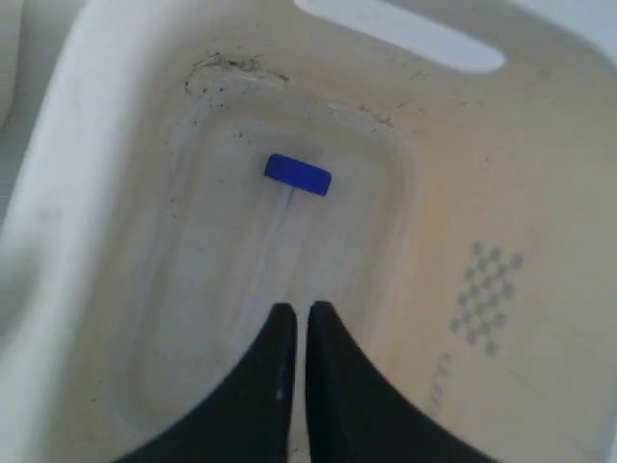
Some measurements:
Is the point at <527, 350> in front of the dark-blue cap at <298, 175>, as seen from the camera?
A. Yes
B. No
A
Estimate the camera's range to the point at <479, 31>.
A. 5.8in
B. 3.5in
A
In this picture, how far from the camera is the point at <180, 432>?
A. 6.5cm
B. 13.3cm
A
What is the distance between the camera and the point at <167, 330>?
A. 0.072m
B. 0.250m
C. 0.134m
B
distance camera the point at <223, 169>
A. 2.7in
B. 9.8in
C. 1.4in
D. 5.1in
B
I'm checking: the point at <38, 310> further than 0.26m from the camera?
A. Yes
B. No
B
